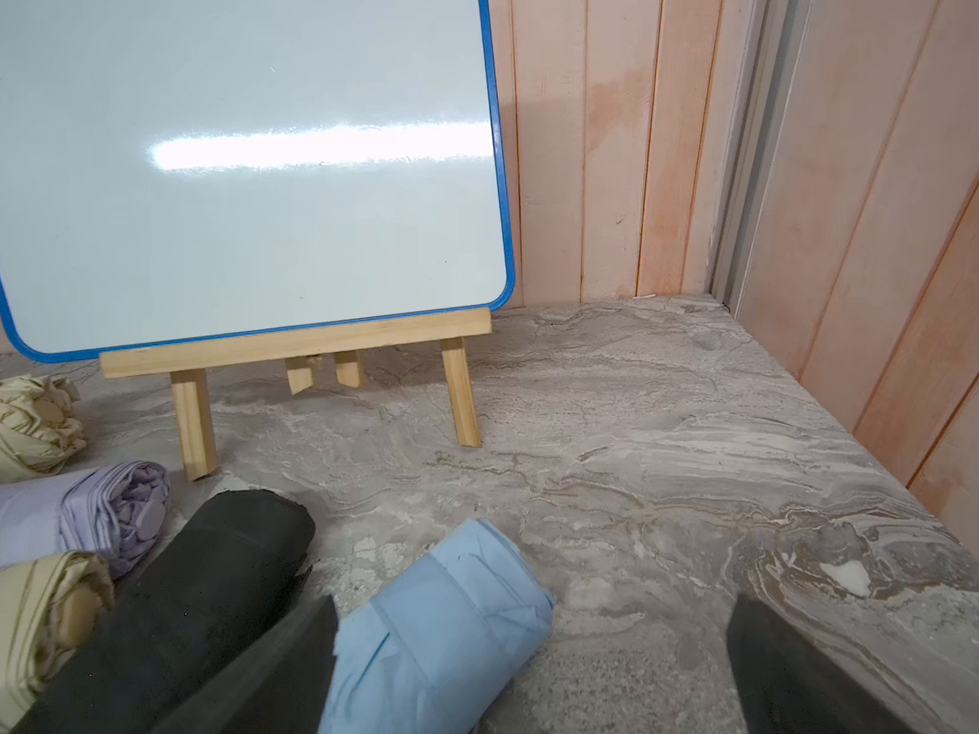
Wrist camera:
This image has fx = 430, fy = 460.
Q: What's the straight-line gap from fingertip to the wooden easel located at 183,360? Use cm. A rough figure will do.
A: I estimate 26 cm.
